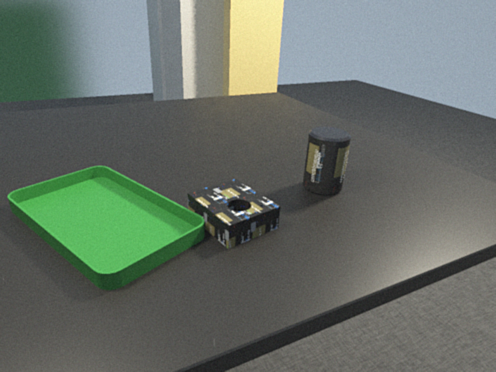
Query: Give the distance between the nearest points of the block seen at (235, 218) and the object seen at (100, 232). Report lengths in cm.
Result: 0.7
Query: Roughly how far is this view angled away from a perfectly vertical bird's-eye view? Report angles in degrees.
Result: 63
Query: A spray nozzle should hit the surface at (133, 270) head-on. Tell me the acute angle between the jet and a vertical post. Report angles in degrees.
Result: 90
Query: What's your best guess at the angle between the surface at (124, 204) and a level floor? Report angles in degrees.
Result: 0
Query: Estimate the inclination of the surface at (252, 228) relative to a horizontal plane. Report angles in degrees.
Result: 90
